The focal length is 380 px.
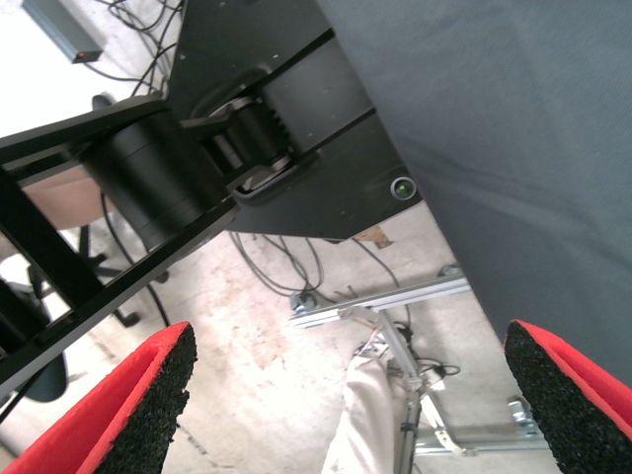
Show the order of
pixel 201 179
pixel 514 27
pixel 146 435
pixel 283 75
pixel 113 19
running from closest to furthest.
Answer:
pixel 146 435 → pixel 514 27 → pixel 201 179 → pixel 283 75 → pixel 113 19

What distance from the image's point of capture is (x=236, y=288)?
1.611 m

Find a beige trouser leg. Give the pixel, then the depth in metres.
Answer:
[371,424], 1.168 metres

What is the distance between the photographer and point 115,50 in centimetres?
122.6

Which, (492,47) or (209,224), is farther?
(209,224)

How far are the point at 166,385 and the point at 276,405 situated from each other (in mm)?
2029

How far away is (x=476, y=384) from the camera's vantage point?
1425 millimetres

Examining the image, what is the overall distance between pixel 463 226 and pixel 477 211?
1.1 cm

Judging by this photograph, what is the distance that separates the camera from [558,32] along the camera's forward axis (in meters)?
0.153

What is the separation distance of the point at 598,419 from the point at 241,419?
90.43 inches

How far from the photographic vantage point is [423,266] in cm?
125.3

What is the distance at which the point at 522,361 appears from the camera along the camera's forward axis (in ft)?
0.298

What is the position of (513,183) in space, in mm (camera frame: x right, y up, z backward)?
(96, 30, -187)

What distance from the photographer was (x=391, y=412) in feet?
4.018

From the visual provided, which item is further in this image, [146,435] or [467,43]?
[467,43]

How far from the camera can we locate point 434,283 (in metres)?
1.188

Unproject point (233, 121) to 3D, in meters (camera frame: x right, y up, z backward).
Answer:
(-0.169, 0.241, -0.751)

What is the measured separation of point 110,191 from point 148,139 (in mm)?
74
